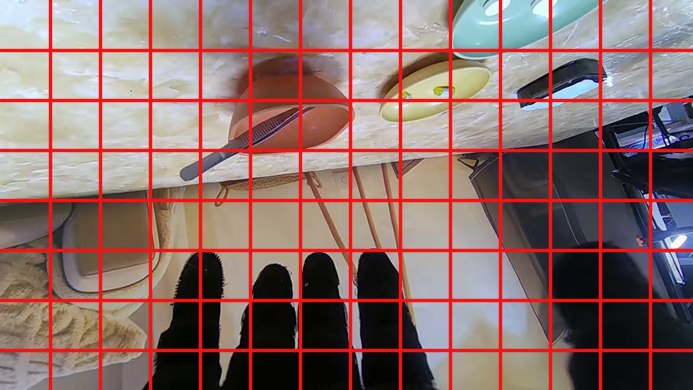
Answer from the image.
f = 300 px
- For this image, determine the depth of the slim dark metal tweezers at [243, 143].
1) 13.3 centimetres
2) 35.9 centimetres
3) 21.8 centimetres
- 3
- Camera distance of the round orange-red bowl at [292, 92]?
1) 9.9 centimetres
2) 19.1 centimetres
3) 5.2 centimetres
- 2
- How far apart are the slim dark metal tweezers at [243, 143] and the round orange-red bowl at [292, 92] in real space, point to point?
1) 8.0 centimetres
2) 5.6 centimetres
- 2
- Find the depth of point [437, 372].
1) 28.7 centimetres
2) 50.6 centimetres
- 2
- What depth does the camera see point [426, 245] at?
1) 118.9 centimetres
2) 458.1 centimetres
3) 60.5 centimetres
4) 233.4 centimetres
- 3
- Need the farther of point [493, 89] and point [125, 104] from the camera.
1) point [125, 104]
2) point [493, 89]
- 2
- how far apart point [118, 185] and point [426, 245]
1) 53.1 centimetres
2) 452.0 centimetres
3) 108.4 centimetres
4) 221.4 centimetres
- 1
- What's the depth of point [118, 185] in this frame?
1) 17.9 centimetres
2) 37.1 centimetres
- 2
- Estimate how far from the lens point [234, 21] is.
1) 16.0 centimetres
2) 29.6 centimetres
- 1
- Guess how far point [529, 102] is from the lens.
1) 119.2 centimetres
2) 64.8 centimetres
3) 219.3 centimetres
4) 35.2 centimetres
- 4
